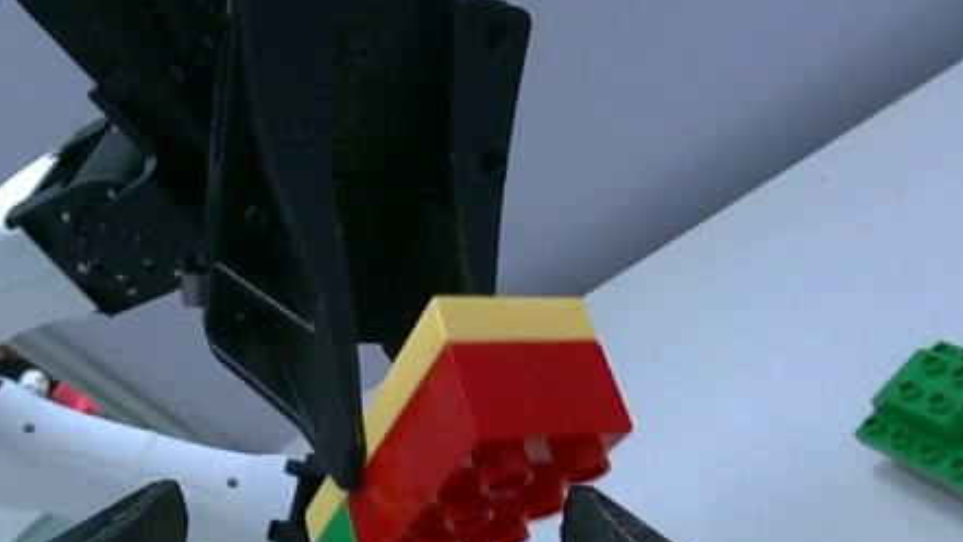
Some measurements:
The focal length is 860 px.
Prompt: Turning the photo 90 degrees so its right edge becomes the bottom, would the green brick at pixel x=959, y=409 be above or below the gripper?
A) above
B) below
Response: B)

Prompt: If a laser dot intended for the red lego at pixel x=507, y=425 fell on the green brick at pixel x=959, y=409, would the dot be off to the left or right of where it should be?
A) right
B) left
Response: A)

